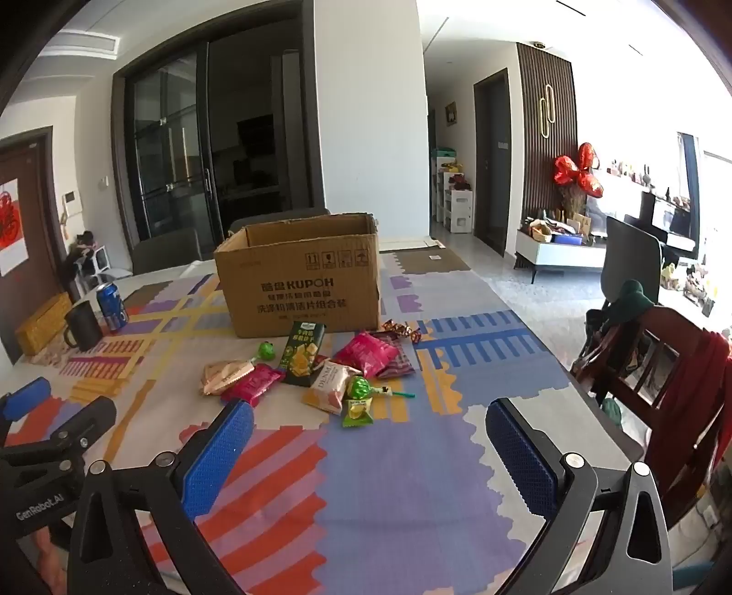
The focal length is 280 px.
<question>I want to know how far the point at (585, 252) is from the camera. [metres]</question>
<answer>1.983 metres</answer>
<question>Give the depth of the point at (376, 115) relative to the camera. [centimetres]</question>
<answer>123.4 centimetres</answer>
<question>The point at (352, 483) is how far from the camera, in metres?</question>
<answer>0.218 metres</answer>
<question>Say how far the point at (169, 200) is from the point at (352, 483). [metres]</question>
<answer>2.082 metres</answer>
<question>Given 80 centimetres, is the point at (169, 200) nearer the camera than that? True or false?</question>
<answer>false</answer>
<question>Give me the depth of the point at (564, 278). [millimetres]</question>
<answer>2232 millimetres</answer>
